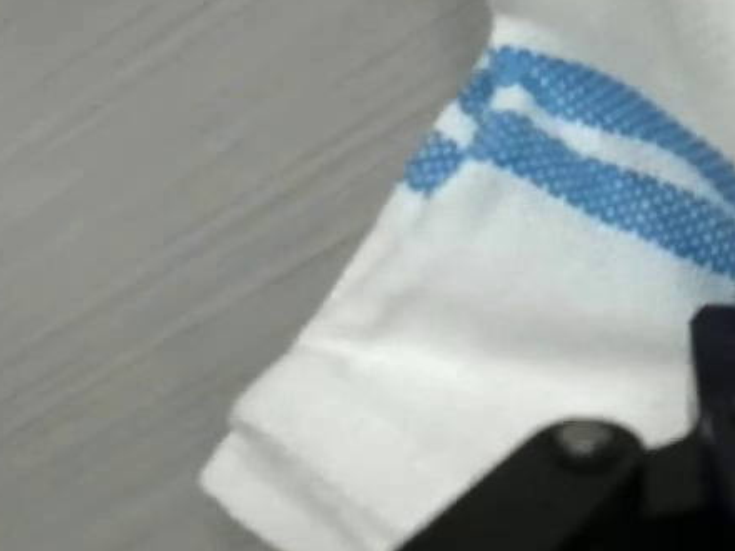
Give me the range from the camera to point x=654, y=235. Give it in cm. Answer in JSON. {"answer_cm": 16.8}
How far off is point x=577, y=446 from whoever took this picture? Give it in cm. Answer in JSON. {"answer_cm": 11.7}
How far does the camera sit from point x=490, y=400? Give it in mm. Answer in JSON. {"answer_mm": 189}
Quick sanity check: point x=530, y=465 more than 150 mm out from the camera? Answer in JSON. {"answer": false}
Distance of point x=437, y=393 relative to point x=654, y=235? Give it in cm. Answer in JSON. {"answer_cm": 4.5}
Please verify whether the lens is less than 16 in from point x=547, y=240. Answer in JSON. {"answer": true}
